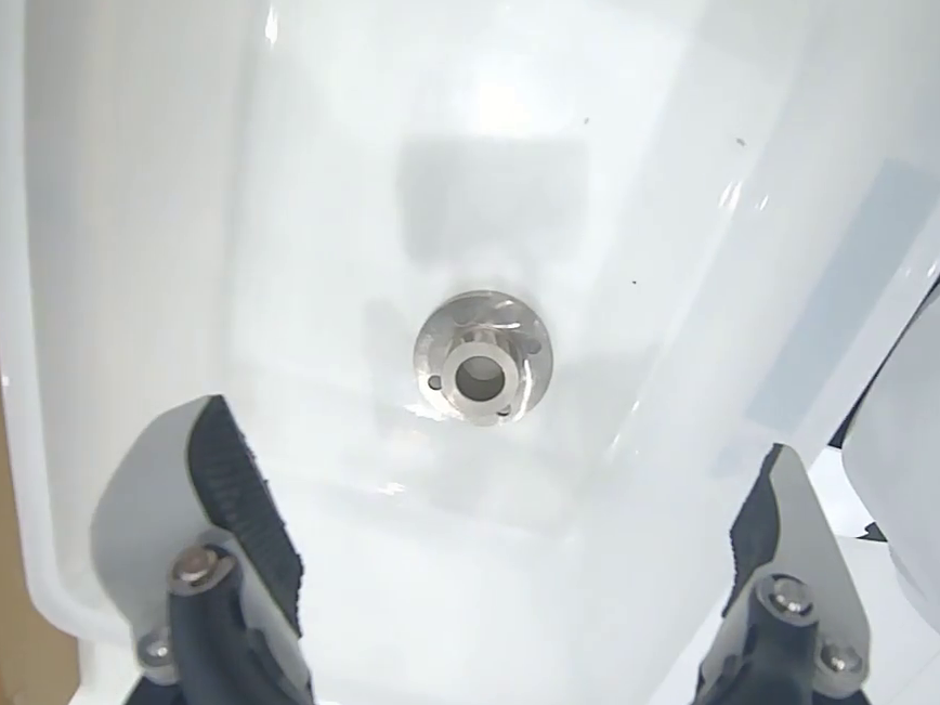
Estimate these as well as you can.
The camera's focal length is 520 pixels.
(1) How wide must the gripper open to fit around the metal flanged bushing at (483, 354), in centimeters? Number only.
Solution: 5.5
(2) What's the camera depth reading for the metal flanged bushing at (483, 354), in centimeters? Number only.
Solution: 18.9
